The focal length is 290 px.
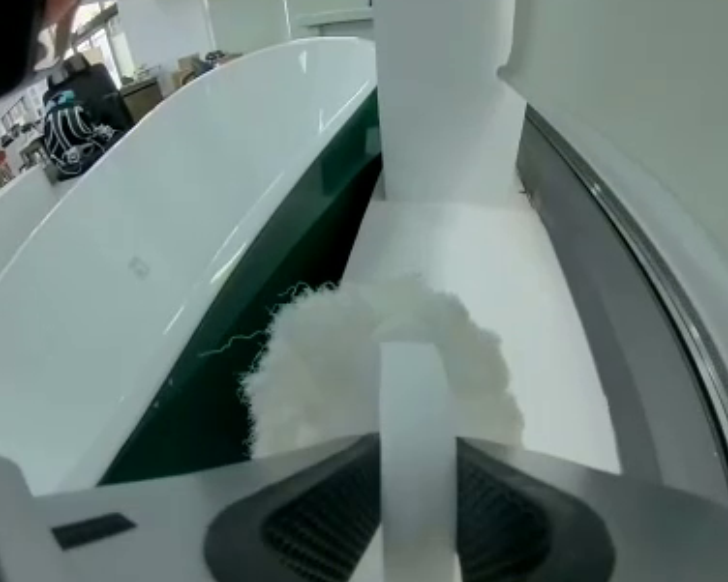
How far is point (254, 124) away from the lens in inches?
30.68

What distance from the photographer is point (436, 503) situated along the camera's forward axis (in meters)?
0.09

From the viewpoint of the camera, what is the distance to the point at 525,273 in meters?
0.32

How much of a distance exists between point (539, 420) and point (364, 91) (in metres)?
0.53

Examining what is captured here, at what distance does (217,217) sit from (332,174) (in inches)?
20.31

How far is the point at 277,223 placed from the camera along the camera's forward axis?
0.29 m

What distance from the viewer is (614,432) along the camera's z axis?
188 millimetres

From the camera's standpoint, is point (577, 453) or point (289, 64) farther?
point (289, 64)

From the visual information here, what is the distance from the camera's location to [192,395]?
21.1 cm

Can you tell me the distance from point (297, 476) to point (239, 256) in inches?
8.03

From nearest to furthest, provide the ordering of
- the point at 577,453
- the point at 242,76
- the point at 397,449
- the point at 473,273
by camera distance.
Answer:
the point at 397,449, the point at 577,453, the point at 473,273, the point at 242,76

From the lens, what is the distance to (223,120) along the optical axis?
0.75 metres

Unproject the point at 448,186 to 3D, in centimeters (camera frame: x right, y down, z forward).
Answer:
(12.2, -15.8, 41.0)

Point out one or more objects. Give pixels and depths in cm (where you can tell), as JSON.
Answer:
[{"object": "white ledge", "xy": [543, 347], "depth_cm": 25.6}, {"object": "bathtub", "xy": [130, 250]}]

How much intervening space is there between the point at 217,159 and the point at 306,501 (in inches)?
35.11

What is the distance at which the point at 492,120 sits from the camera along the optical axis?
1.097 feet

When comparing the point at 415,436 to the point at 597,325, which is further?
the point at 597,325

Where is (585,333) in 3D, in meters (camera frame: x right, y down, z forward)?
(0.234, 0.047, 0.256)
